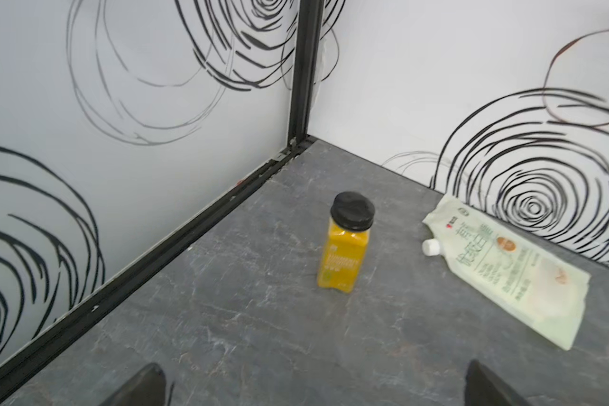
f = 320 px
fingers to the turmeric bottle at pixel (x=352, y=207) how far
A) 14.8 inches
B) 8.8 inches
B
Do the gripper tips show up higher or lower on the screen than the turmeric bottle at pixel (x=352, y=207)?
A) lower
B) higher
A
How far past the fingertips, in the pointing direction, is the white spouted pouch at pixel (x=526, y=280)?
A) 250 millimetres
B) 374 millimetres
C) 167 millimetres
A
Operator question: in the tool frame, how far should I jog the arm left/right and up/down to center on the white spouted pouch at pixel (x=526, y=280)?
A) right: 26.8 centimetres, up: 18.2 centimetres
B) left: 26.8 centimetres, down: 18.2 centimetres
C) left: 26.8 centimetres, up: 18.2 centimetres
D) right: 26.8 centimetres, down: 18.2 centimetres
D
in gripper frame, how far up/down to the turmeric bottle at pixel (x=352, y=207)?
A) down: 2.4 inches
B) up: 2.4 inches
A
